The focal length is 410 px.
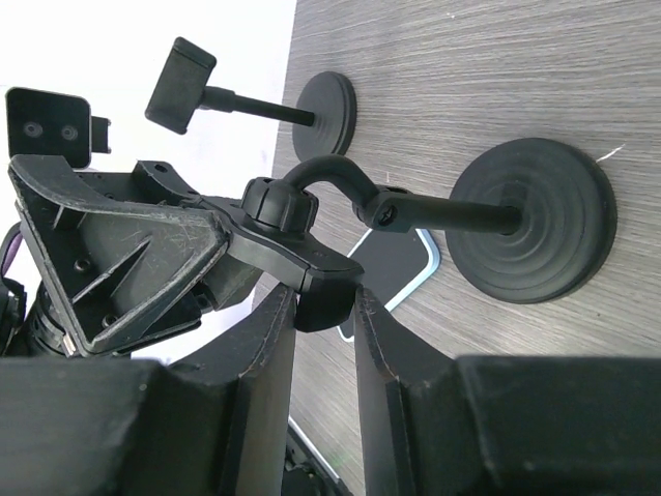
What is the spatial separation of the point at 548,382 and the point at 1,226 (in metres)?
0.612

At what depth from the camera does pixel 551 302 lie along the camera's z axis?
10.43 inches

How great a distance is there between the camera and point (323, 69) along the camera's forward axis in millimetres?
484

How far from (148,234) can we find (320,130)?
32.6 cm

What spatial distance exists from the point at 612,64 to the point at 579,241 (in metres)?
0.107

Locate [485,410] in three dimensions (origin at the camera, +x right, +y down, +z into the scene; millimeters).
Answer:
(12, 13, 32)

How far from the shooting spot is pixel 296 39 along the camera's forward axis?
1.753 feet

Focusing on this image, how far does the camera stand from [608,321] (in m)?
0.238

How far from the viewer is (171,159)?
0.574 meters

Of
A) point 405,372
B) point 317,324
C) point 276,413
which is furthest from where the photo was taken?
point 317,324

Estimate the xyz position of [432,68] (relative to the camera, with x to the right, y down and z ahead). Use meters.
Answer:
(0.088, -0.155, 0.348)

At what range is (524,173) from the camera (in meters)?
0.264

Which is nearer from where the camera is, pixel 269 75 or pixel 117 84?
pixel 117 84

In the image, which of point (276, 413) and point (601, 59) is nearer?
point (276, 413)

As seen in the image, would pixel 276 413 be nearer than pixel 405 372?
No

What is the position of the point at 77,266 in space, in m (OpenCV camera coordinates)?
(-0.109, 0.008, 0.174)

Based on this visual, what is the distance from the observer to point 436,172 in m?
0.344

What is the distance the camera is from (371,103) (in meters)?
0.413

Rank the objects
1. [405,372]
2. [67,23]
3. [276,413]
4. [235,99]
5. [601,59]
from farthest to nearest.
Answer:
1. [67,23]
2. [235,99]
3. [601,59]
4. [276,413]
5. [405,372]

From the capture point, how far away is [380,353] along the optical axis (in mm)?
83

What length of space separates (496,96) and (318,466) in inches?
17.00

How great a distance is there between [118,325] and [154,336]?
30 millimetres

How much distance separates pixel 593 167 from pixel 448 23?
0.593ft
